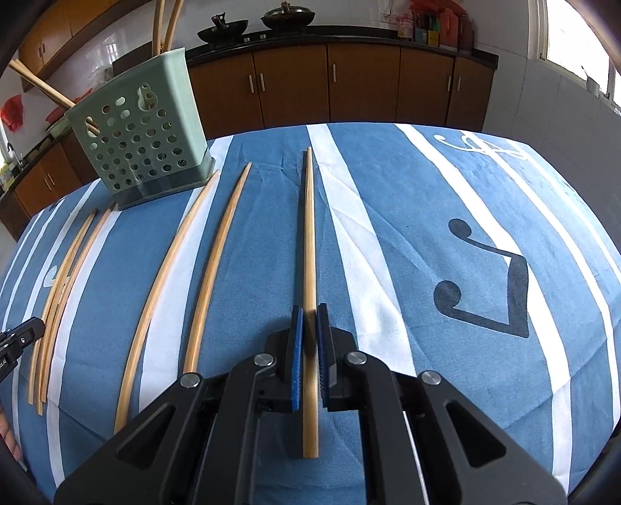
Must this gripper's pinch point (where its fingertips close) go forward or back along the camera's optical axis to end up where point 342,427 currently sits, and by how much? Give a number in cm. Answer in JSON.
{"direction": "back", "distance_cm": 3.9}

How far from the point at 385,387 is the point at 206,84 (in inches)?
54.88

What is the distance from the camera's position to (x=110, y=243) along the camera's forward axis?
181mm

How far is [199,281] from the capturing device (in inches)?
5.84

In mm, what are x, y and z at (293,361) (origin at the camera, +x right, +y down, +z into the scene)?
(-6, 39, 80)

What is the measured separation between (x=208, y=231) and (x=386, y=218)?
0.458 feet

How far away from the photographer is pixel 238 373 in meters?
0.07

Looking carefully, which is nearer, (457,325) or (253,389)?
(253,389)

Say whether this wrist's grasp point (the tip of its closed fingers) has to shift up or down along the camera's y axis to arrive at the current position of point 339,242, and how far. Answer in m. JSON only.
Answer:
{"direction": "up", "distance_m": 0.043}

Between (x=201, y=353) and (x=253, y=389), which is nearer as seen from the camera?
(x=253, y=389)

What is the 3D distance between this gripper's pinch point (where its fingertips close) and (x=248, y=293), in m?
0.04

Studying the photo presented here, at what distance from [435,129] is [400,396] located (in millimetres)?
372

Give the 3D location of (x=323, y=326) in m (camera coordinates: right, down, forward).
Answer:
(0.006, 0.032, 0.101)

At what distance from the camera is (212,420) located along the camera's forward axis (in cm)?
6.1

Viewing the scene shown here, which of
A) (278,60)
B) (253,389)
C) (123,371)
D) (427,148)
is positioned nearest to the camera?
(253,389)

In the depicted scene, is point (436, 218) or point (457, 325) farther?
point (436, 218)

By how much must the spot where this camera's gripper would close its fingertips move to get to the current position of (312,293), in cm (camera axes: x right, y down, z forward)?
(0.0, -1.3, 0.6)

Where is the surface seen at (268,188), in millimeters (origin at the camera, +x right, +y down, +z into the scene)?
(-37, -57, 207)

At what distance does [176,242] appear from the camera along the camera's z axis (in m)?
0.17

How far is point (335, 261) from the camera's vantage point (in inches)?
6.02

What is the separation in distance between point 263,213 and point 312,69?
1.21 meters

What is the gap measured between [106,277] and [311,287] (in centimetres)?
18.2

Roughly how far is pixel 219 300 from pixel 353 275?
0.08 m

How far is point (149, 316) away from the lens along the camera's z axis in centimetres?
12.9

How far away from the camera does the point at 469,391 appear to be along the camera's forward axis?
3.60 inches

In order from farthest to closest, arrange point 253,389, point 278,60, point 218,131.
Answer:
point 218,131, point 278,60, point 253,389

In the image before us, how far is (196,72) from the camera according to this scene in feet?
2.86
